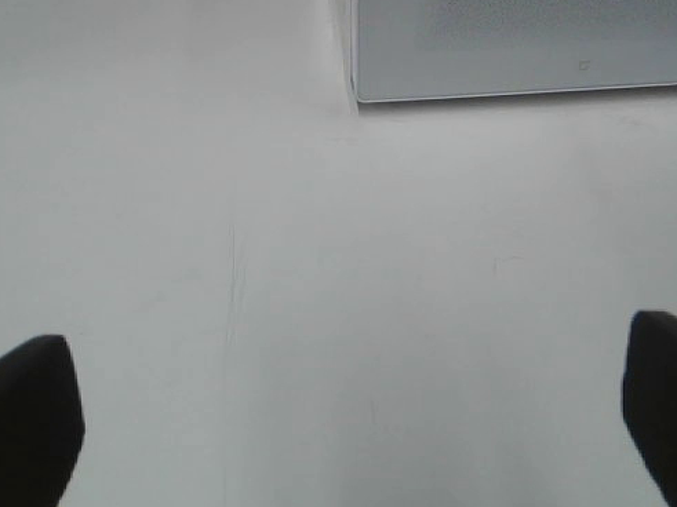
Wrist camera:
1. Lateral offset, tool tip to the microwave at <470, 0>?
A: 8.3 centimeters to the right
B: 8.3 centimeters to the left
A
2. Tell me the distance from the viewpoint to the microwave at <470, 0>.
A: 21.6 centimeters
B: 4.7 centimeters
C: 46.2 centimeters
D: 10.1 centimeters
C
